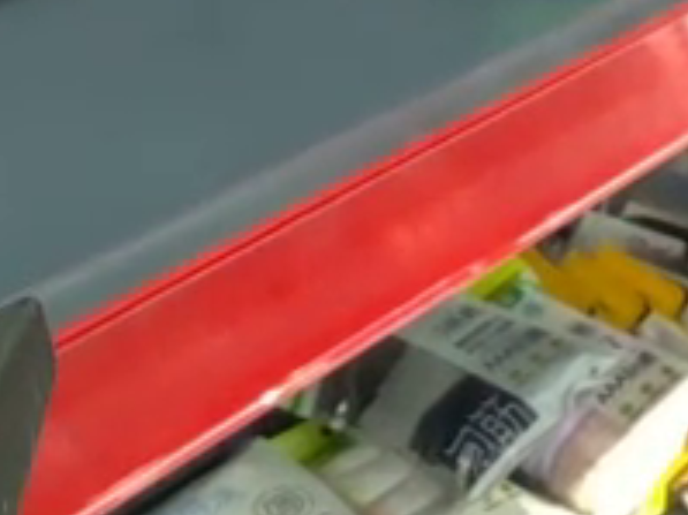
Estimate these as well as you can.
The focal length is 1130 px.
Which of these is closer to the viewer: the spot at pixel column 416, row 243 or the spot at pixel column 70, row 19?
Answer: The spot at pixel column 416, row 243.
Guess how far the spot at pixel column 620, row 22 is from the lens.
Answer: 33.3 cm.
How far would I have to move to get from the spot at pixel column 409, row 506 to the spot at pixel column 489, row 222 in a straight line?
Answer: 40.7 cm.
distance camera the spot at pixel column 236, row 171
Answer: 28.0 cm.
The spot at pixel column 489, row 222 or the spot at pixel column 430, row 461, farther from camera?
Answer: The spot at pixel column 430, row 461.
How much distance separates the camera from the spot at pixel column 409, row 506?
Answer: 68.4 cm.
